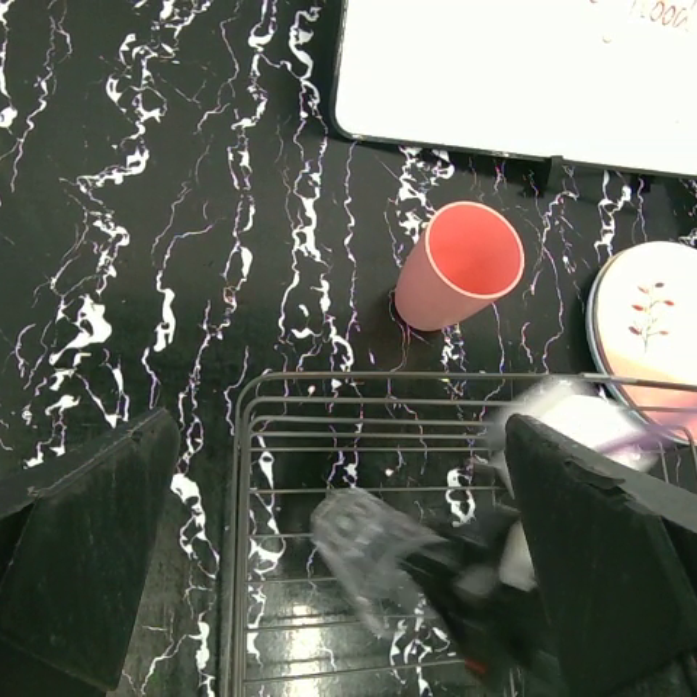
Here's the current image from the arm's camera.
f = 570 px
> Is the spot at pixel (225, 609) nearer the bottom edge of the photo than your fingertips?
Yes.
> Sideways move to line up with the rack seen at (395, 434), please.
About 1.5 inches right, I think.
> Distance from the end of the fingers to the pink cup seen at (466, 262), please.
About 13.6 inches straight-line.
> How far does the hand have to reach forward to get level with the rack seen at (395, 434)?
The rack seen at (395, 434): 6.6 inches.
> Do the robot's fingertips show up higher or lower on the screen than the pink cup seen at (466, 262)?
In the photo, the robot's fingertips appear lower than the pink cup seen at (466, 262).
